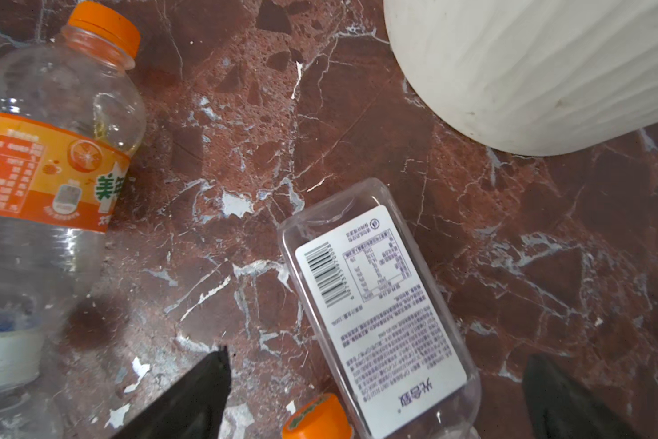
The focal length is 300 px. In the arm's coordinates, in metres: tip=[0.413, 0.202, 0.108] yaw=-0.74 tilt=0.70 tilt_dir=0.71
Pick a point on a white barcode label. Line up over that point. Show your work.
White barcode label: pixel (400, 362)
Spot straight below the gripper: (357, 330)
Error right in the picture ~ 0.021 m
Error up in the picture ~ -0.014 m
Picture right, in the arm's axes = (cos(yaw), sin(yaw)) = (cos(-0.74), sin(-0.74)) = (0.738, -0.674)
Picture up, in the arm's axes = (-sin(yaw), cos(yaw)) = (0.674, 0.738)
Move = error right * picture right + error up * picture up = 0.021 * (0.738, -0.674) + (-0.014) * (0.674, 0.738) = (0.006, -0.024) m
Goal = tip + move = (0.413, 0.202) + (0.006, -0.024) = (0.419, 0.178) m
Length of the move = sqrt(0.006**2 + (-0.024)**2) = 0.025 m
Lined up before the move (within 0.02 m)? 0.025 >= 0.02, so no
